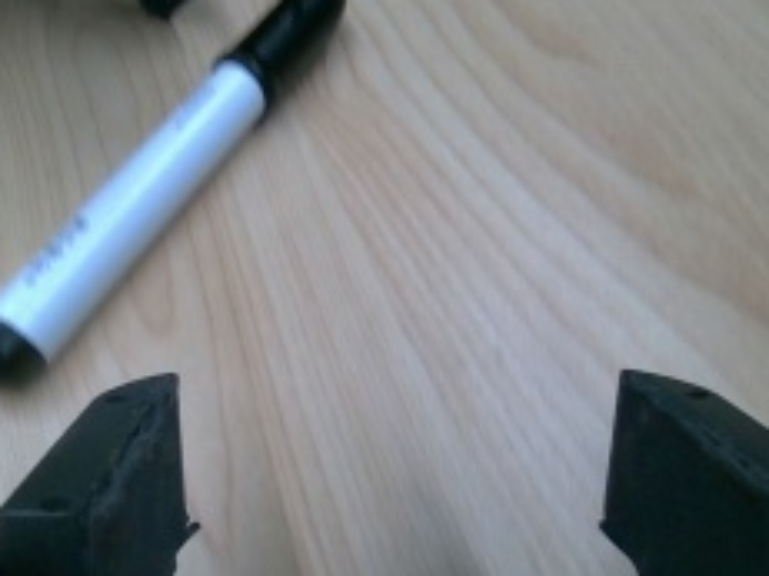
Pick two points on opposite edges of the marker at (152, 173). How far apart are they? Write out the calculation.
True size ≈ 1.4 cm
Edges: (133, 155), (184, 203)
Apparent size = sqrt((184 - 133)^2 + (203 - 155)^2) = 70 px
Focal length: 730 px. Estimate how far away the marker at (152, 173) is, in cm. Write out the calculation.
Depth = focal length * true size / apparent size = 730 * 1.4 / 70 = 14.6 cm
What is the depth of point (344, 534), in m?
0.13
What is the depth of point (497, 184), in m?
0.17
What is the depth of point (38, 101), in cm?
18.0
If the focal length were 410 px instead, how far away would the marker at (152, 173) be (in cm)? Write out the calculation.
Depth = focal length * true size / apparent size = 410 * 1.4 / 70 = 8.2 cm
